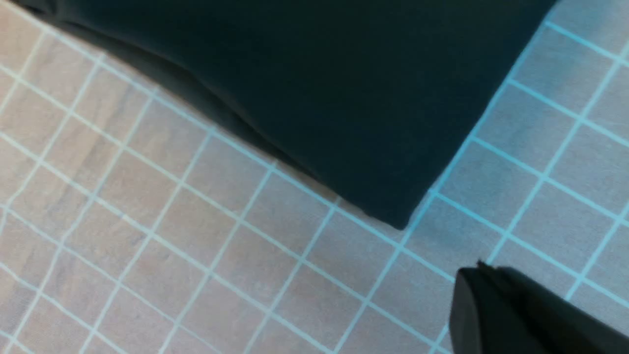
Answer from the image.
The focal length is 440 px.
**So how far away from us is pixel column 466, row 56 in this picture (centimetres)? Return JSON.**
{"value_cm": 26.4}

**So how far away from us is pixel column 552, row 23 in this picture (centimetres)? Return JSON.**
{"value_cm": 26.4}

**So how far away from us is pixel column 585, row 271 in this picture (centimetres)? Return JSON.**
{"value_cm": 25.9}

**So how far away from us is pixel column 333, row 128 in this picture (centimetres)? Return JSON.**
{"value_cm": 27.4}

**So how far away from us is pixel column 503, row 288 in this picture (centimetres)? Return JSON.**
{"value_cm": 9.7}

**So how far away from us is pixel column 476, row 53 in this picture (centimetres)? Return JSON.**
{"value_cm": 26.3}

